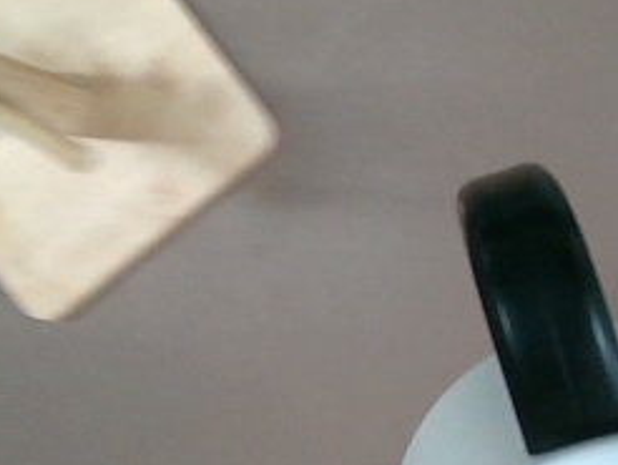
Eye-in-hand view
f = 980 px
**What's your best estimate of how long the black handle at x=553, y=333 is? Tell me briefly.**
Estimated 1.4 inches.

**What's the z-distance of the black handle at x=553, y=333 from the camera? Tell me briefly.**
4.8 inches from the camera.

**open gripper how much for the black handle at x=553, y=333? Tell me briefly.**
Best guess: 0.6 inches.

